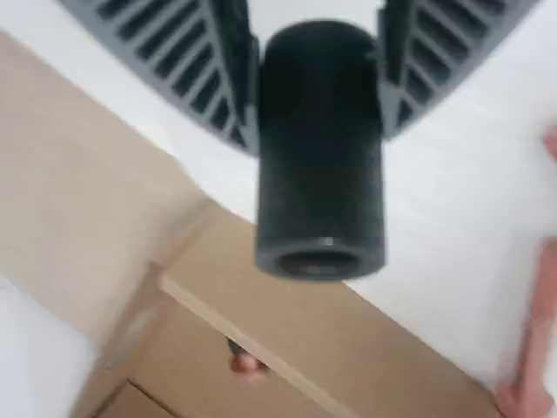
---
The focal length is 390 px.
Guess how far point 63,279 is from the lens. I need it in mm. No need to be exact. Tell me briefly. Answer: Point 63,279 has a depth from the camera of 236 mm.
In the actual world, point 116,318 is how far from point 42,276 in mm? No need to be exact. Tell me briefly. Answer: The 3D distance between point 116,318 and point 42,276 comes to 53 mm.
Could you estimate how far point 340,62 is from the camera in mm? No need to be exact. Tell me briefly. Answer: Along the camera's viewing axis, point 340,62 is 116 mm out.
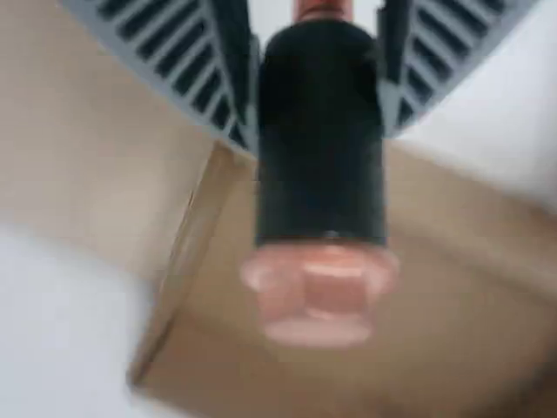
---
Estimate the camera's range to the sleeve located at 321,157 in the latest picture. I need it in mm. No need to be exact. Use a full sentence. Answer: The camera sees the sleeve located at 321,157 in the latest picture at a depth of 78 mm.
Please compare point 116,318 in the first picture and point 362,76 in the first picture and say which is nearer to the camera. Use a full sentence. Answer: Looking at point 116,318 in the first picture and point 362,76 in the first picture, what sits nearer the lens is point 362,76 in the first picture.
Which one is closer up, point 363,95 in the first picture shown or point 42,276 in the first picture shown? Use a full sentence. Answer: Of point 42,276 in the first picture shown and point 363,95 in the first picture shown, the one nearer the lens is point 363,95 in the first picture shown.
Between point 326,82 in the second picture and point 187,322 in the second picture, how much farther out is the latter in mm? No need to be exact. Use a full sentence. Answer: From the camera, point 187,322 in the second picture is more distant than point 326,82 in the second picture by 217 mm.
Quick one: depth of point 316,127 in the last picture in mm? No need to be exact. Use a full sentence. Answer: Relative to the camera, point 316,127 in the last picture sits at a depth of 81 mm.
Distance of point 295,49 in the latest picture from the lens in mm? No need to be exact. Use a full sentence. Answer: The camera sees point 295,49 in the latest picture at a depth of 89 mm.
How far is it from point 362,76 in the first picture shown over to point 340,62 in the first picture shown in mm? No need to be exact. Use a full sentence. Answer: The vector from point 362,76 in the first picture shown to point 340,62 in the first picture shown has a length of 8 mm.
